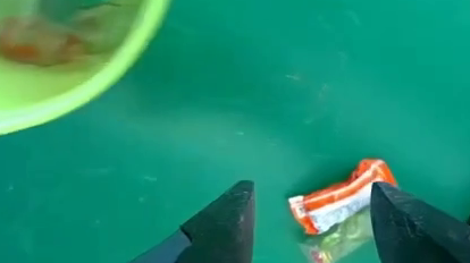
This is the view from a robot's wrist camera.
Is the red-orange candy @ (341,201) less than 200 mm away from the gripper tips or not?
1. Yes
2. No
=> 1.
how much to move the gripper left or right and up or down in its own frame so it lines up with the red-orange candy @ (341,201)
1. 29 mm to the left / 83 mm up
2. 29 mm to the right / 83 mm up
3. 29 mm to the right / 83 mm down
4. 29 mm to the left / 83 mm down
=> 3.
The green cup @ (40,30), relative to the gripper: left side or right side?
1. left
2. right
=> 1.
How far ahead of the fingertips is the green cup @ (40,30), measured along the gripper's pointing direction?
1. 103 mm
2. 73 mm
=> 1.
